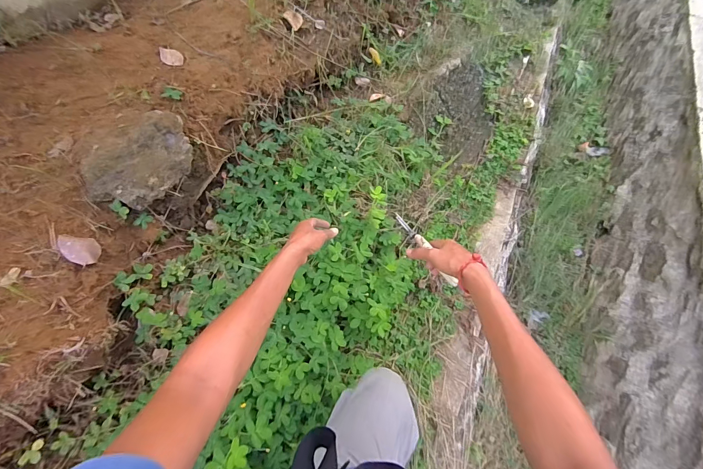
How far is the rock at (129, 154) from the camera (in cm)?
86.0
